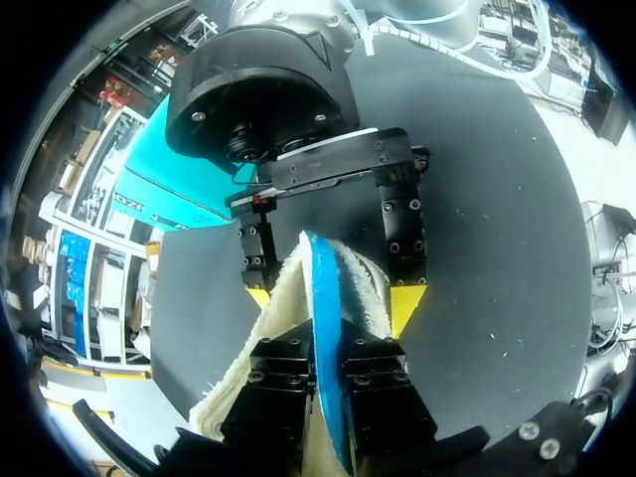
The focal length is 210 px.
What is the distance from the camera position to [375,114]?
0.191m

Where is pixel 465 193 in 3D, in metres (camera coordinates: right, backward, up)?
(0.108, -0.131, 0.039)

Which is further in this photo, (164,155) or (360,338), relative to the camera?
(164,155)

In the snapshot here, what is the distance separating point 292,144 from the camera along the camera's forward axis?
98 millimetres

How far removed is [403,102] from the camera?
0.179 m

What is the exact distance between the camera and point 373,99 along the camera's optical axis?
20.0 centimetres

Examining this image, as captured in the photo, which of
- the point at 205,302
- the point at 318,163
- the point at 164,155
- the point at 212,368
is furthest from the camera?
the point at 205,302

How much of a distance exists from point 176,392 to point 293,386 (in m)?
0.357

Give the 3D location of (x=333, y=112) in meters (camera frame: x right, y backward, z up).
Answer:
(0.004, -0.078, 0.057)

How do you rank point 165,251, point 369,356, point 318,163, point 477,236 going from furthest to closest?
point 165,251, point 477,236, point 318,163, point 369,356

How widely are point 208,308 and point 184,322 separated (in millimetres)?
75

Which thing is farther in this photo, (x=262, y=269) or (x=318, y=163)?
(x=262, y=269)

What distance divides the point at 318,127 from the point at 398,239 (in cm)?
6.6

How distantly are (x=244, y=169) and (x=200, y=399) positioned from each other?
32.8cm

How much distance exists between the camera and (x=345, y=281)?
0.378ft

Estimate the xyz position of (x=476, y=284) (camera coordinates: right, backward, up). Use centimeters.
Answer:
(10.3, -11.3, -2.7)

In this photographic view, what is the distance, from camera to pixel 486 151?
0.128 m

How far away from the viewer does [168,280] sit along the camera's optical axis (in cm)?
29.7

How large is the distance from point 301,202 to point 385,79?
0.203 m

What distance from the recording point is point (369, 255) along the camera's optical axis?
15.5cm

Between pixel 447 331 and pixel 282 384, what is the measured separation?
0.362 feet

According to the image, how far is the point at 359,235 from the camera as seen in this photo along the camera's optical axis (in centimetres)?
16.3

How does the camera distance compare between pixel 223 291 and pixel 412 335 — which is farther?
pixel 223 291
